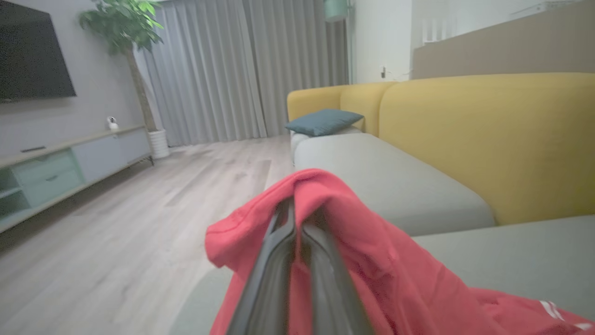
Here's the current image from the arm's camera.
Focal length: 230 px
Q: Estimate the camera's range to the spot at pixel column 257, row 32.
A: 330.4 centimeters.
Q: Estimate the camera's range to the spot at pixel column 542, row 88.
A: 55.2 centimeters.
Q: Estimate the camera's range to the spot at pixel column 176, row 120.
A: 370.0 centimeters.
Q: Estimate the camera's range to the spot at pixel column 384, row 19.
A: 201.7 centimeters.
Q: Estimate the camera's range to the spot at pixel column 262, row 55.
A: 341.4 centimeters.
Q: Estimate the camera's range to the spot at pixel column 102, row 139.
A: 202.3 centimeters.
